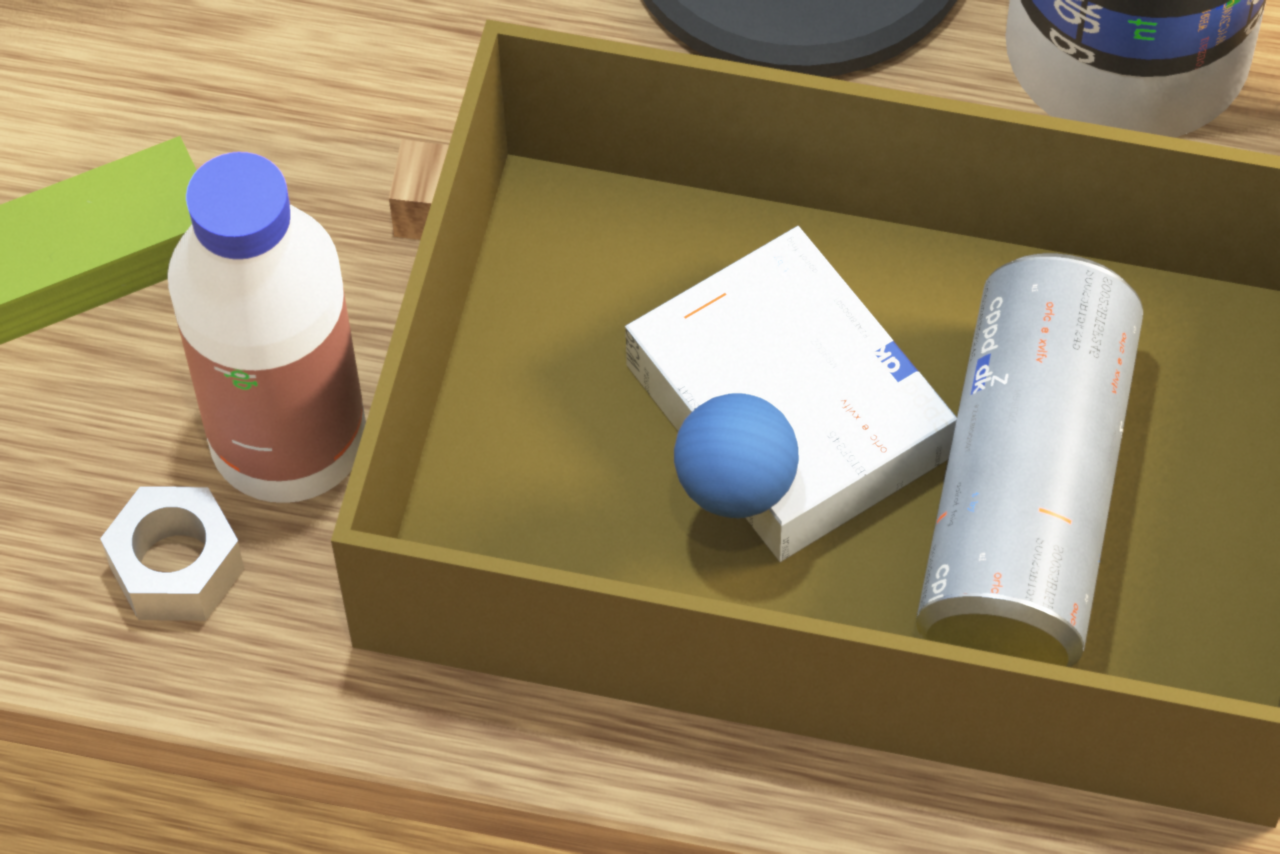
Q1. Tell me how far into the scene the box near (806, 371) sits, measured from the camera. Give it in m. Number only.
A1. 1.14

Q2. The can near (1033, 461) — depth (m)? Number only.
A2. 1.09

Q3. Camera-to-nut near (157, 524) range (m)? Number only.
A3. 1.14

Q4. Can you estimate how far the nut near (157, 524) is from the can near (1033, 461) (m)? Number only.
A4. 0.29

Q5. Can you tell how far point (472, 325) is from the camera (m)? Number only.
A5. 1.18

Q6. How much distance separates the camera from point (1075, 165) (m)? Number only.
A6. 1.14

Q7. How far is the bottle near (266, 334) to the box near (806, 371) (m)? Number only.
A7. 0.19

